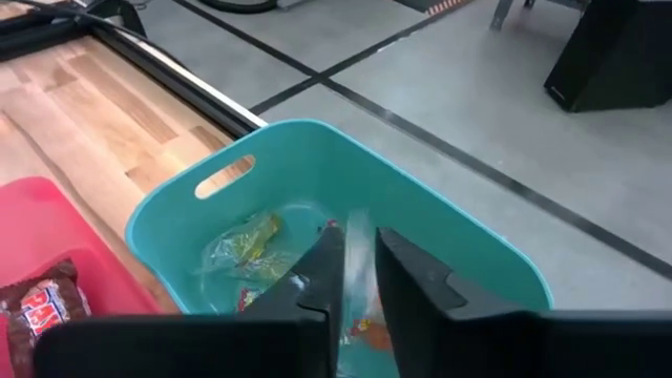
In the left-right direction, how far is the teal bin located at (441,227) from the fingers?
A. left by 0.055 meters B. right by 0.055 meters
B.
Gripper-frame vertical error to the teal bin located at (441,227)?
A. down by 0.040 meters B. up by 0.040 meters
A.
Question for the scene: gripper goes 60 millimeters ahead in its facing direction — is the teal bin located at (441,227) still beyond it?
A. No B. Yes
B.
